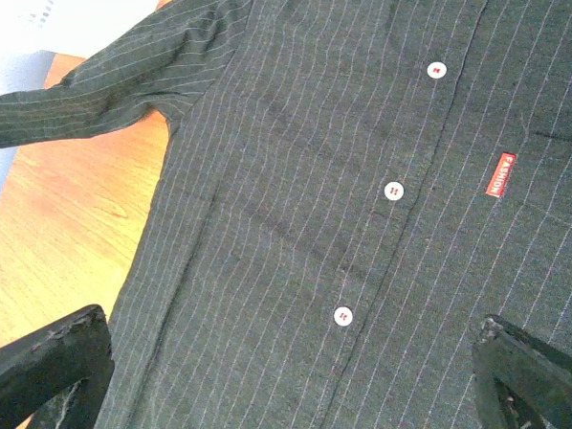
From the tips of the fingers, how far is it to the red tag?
About 161 millimetres.
